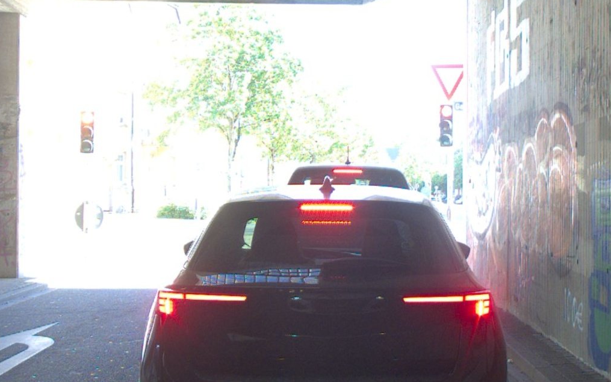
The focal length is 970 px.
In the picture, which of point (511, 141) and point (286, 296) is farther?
point (511, 141)

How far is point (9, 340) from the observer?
32.5 ft

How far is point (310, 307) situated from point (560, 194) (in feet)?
18.4

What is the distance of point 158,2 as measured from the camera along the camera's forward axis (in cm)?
1773

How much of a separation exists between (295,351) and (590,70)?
4895 mm

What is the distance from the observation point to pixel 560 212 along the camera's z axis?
30.4 ft

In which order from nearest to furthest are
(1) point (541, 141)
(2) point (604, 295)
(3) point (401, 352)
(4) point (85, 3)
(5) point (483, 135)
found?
1. (3) point (401, 352)
2. (2) point (604, 295)
3. (1) point (541, 141)
4. (5) point (483, 135)
5. (4) point (85, 3)

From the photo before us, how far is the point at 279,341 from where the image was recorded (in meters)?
4.26

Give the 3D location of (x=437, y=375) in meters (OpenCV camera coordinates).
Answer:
(0.58, 0.78, 4.26)

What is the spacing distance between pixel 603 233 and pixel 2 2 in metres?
10.2

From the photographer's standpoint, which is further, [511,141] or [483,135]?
[483,135]

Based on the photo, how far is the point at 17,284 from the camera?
14631 mm

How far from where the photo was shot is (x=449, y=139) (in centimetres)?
1932

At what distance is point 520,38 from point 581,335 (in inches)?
160

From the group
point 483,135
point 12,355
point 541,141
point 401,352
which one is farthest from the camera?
point 483,135

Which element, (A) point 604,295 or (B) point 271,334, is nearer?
(B) point 271,334

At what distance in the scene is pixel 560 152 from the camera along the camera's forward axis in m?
9.30

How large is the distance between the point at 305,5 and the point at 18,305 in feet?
24.9

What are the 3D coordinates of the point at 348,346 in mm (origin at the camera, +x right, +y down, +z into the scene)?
(188, 646, 4244)

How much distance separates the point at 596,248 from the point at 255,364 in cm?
459

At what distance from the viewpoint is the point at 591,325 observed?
817cm

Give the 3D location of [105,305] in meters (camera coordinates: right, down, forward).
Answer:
(-2.62, 1.44, 12.97)

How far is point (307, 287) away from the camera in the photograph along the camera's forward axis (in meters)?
4.19
